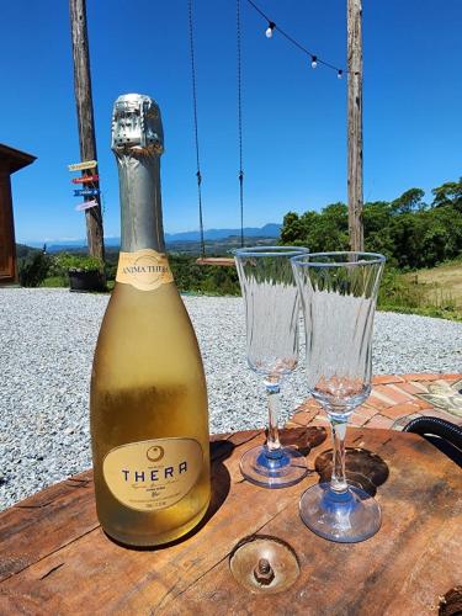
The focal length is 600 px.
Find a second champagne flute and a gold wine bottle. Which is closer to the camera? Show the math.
Second champagne flute: at (271, 352), depth ≈ 49.7 cm
Gold wine bottle: at (145, 364), depth ≈ 42.9 cm
Compare the depths: 42.9 < 49.7
Closer to the camera: gold wine bottle
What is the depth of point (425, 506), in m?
0.443
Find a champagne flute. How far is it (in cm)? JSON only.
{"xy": [339, 376], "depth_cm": 42.7}
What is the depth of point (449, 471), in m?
0.483
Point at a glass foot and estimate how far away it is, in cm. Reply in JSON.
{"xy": [340, 513], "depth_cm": 43.7}
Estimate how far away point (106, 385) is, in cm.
43.1
